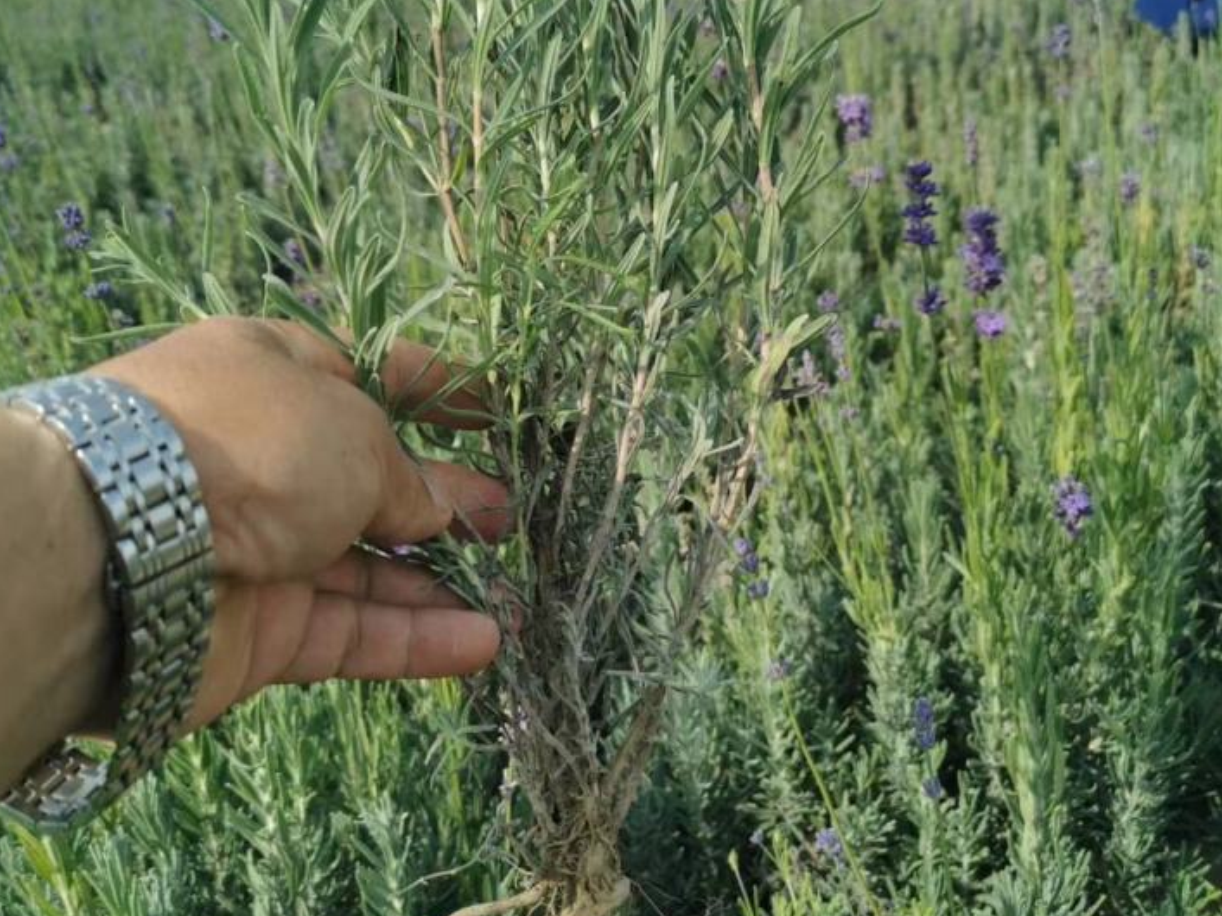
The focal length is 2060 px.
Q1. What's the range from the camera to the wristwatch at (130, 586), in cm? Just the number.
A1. 34.2

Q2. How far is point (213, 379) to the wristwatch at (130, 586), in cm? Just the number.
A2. 3.9

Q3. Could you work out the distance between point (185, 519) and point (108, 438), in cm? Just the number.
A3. 1.9

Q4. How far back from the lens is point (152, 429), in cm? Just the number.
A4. 34.8

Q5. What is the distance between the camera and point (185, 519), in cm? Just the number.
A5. 34.7

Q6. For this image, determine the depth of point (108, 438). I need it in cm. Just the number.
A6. 34.4

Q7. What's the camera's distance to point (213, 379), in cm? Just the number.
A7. 36.1

